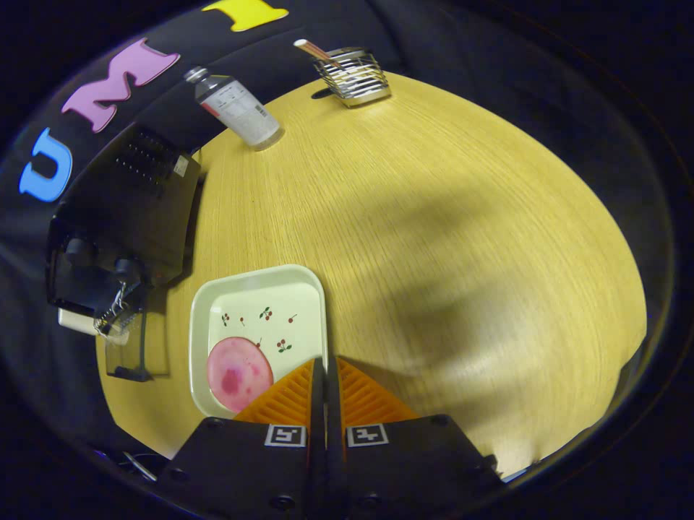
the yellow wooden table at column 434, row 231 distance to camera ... 174 millimeters.
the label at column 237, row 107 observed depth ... 225 millimeters.
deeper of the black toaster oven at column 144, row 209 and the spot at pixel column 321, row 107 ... The spot at pixel column 321, row 107.
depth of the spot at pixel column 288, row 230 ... 225 millimeters.
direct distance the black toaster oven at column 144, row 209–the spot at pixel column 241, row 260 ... 147 millimeters.
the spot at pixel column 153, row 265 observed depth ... 206 millimeters.
